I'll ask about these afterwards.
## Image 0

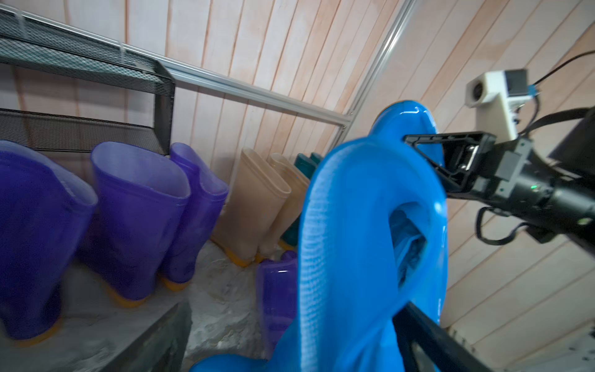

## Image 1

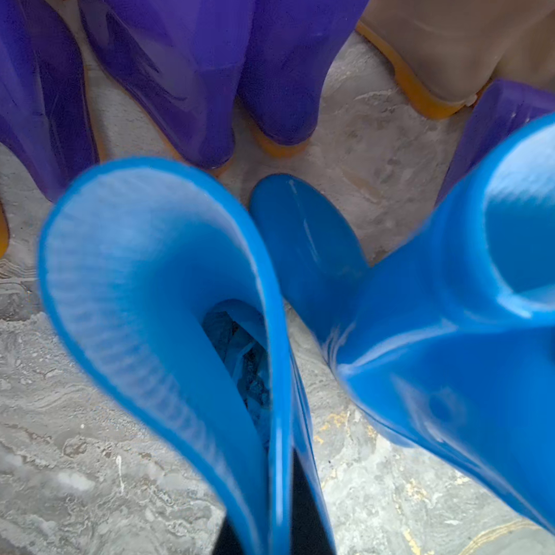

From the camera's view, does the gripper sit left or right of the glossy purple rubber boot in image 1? right
